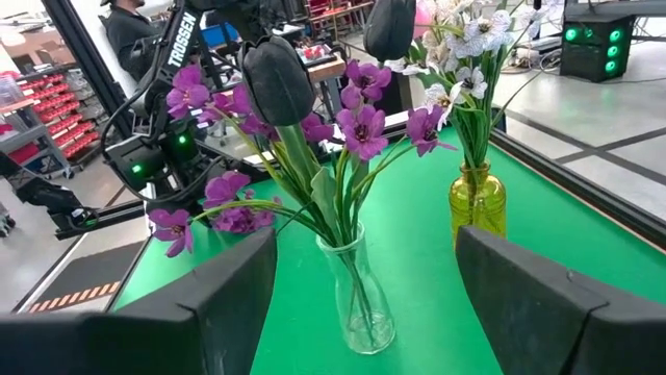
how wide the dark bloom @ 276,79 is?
30 millimeters
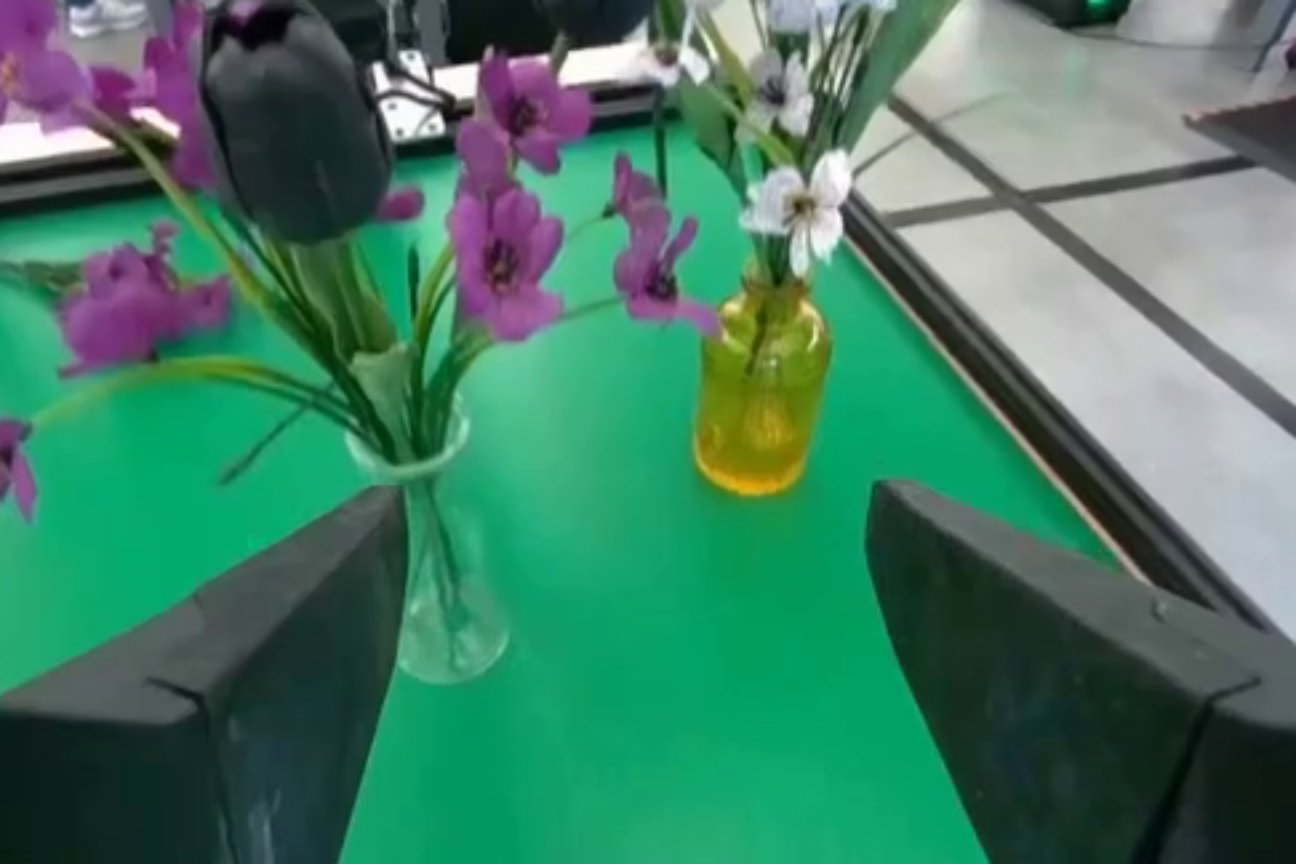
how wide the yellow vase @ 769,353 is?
60 millimeters
